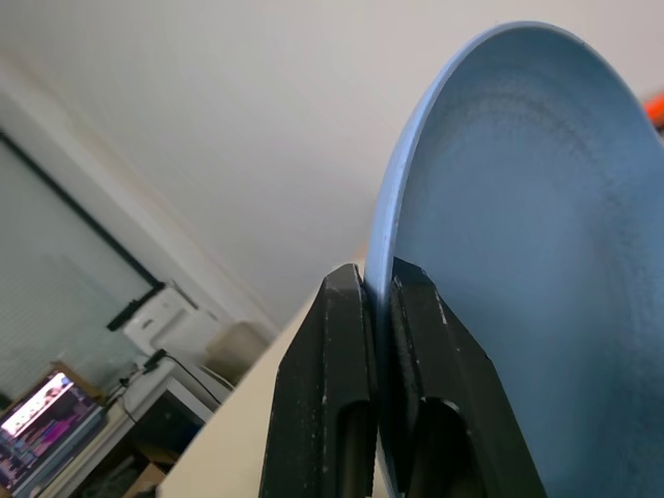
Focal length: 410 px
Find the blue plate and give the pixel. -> (x=518, y=206)
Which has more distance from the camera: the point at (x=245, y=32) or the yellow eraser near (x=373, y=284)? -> no yellow eraser in this image
